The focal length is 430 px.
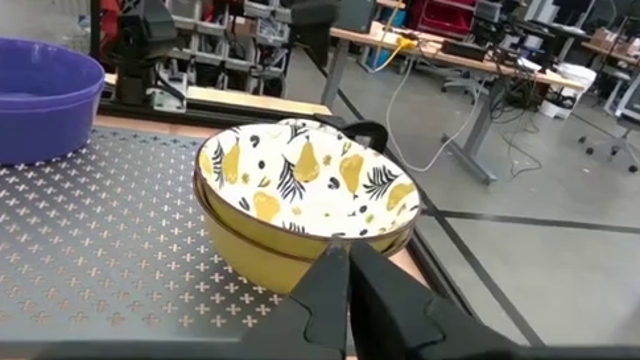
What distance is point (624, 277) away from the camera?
2.345 m

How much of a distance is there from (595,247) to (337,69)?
1890 mm

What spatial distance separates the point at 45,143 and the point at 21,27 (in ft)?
11.972

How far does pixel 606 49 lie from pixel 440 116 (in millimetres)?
2709

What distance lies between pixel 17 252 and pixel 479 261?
2182 millimetres

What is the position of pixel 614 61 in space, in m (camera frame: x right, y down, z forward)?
(3.509, -1.418, 5.255)

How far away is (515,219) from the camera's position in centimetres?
263.7

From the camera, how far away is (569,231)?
104.98 inches

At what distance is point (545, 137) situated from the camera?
420.5 centimetres

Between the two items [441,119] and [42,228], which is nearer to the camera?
[42,228]

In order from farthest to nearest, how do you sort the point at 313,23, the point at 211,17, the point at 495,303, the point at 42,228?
the point at 211,17 > the point at 495,303 > the point at 313,23 > the point at 42,228

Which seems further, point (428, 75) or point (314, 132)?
point (428, 75)

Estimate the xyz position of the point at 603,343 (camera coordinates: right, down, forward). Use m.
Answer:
(1.195, 0.691, 1.831)

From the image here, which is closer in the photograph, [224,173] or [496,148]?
[224,173]

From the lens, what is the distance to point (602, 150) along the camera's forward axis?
422.0 centimetres

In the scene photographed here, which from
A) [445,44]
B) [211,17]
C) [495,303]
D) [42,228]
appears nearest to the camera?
[42,228]

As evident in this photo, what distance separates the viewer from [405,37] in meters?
2.563

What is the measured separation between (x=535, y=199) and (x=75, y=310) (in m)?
3.173

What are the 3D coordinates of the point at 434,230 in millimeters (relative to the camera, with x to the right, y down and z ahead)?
(609, 269, 2309)

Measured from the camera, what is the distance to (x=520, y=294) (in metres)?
1.994

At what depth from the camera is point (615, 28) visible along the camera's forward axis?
5169 mm

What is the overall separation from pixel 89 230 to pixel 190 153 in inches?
4.77

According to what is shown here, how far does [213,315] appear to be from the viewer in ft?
0.717
